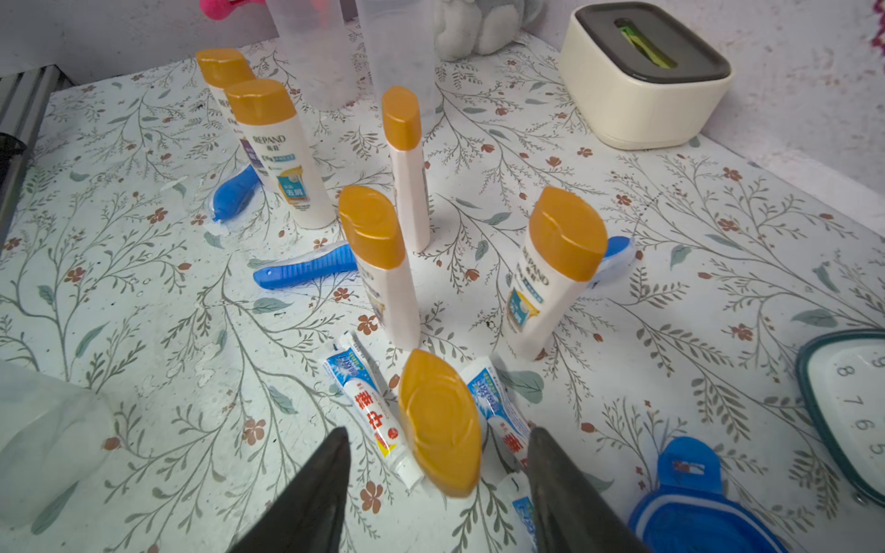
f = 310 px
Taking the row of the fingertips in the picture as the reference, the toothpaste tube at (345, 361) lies above it.
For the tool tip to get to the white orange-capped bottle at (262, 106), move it 12 centimetres to the left, 9 centimetres up and 17 centimetres forward.
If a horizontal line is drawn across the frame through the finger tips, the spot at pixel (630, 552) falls below it.
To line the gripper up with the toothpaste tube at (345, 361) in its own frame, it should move 7 centimetres to the left and 6 centimetres down.
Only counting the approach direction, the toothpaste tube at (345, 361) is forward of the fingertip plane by 11 centimetres.
